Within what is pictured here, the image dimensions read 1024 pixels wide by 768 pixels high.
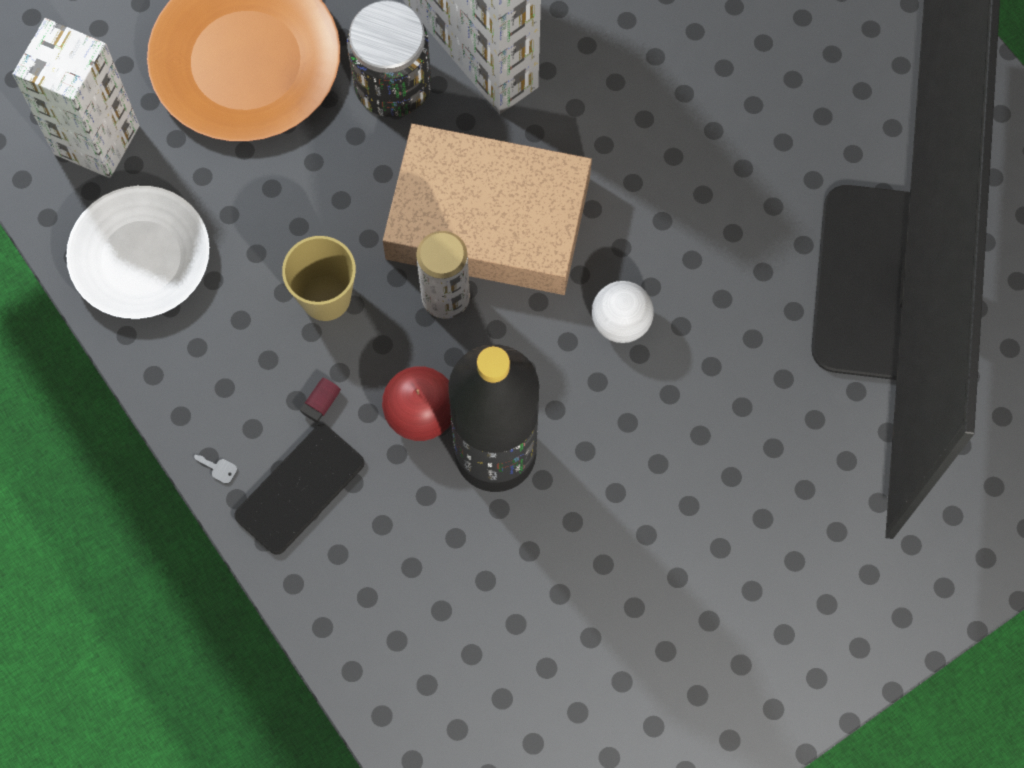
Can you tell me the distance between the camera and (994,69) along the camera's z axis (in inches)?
71.45

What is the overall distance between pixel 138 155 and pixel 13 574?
771 mm

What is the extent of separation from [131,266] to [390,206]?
29.4 cm

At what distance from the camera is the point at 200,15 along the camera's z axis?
2.346 m

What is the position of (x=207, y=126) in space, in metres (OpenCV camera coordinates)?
(-0.342, -0.289, 2.294)

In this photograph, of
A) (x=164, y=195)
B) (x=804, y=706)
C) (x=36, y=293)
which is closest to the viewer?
(x=804, y=706)

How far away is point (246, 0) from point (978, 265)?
38.71 inches

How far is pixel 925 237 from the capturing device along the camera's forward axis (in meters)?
2.047

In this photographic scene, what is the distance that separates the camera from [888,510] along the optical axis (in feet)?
6.808

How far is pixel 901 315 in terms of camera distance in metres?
2.149

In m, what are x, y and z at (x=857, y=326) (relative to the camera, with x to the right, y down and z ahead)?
(0.377, -0.063, 2.231)

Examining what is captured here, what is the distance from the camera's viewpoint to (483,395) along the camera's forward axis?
193.2cm

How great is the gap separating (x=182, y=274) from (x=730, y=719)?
0.764 m

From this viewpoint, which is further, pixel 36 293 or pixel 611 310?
pixel 36 293

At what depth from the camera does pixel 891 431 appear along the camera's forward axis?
7.236 ft

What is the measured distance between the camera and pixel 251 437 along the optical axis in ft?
7.227

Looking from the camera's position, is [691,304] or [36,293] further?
[36,293]
